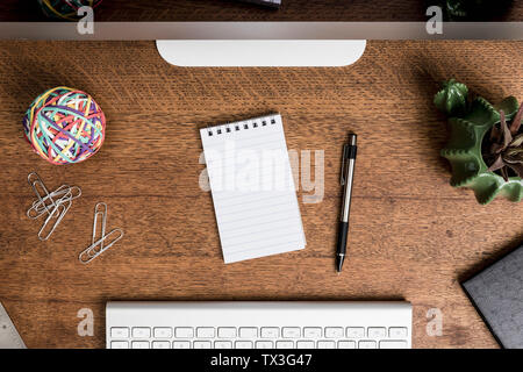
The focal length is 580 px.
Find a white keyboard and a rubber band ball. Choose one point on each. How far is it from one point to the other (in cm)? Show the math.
White keyboard: at (259, 326), depth ≈ 54.5 cm
Rubber band ball: at (64, 126), depth ≈ 47.7 cm
Difference across the image ≈ 24.3 cm
Depth difference = 54.5 − 47.7 = 6.8 cm
Distance = √(difference across the image² + depth difference²) = √(24.3² + 6.8²) = 25.2 cm
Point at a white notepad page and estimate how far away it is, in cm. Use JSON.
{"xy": [252, 188], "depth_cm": 54.2}
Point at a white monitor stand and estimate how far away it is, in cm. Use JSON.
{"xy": [260, 51], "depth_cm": 53.0}
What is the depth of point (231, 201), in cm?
54.1
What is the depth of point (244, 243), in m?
0.543
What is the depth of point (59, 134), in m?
0.476
